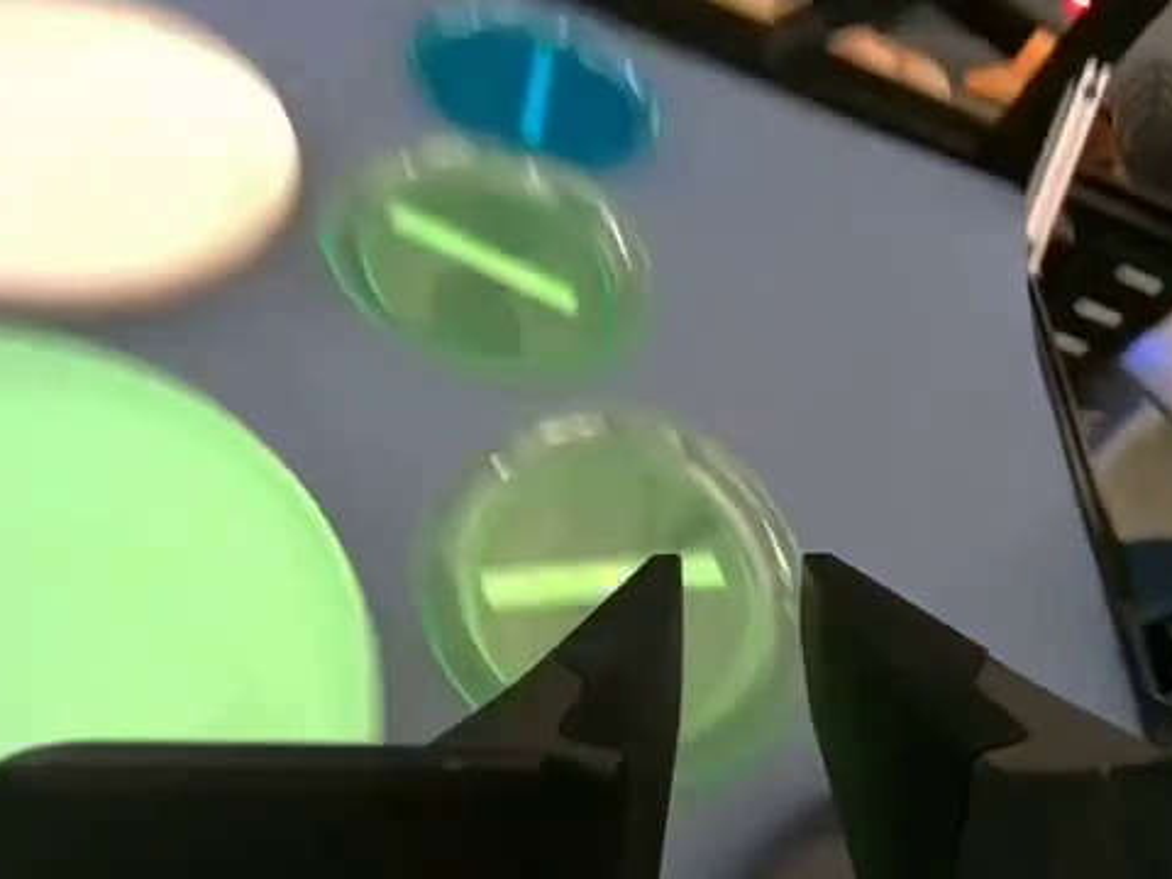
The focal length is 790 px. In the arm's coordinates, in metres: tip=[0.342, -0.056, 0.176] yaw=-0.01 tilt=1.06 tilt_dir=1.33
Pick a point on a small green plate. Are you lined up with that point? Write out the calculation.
Small green plate: pixel (587, 575)
Going straight down, the gripper lands at: (472, 850)
Offset right in the image ≈ 0.029 m
Offset up in the image ≈ 0.098 m
Image right, in the arm's axes = (cos(yaw), sin(yaw)) = (cos(-0.01), sin(-0.01)) = (1.000, -0.010)
Image up, in the arm's axes = (-sin(yaw), cos(yaw)) = (0.010, 1.000)
Move = offset right · image right + offset up · image up = 0.029 · (1.000, -0.010) + 0.098 · (0.010, 1.000) = (0.030, 0.098) m
Target = tip + move = (0.342, -0.056) + (0.030, 0.098) = (0.372, 0.042) m
Distance to move = √(0.030² + 0.098²) = 0.102 m
Lined up (within 0.02 m)? 0.102 ≥ 0.02, so no
